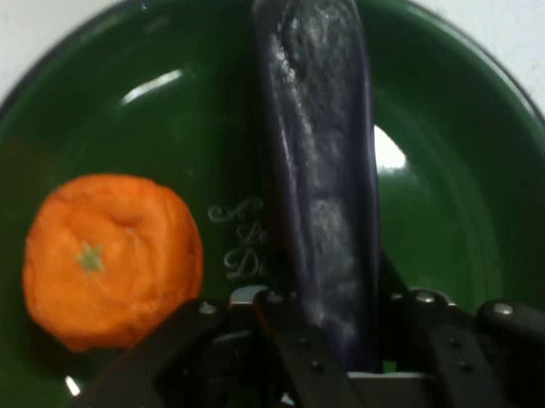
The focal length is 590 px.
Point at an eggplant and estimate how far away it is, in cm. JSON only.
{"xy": [318, 151], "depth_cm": 16.5}
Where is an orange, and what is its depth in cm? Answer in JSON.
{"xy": [111, 260], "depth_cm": 18.2}
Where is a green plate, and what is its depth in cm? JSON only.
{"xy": [466, 190], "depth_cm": 23.7}
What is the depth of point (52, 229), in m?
0.185
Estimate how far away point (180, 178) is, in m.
0.237
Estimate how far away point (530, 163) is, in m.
0.226
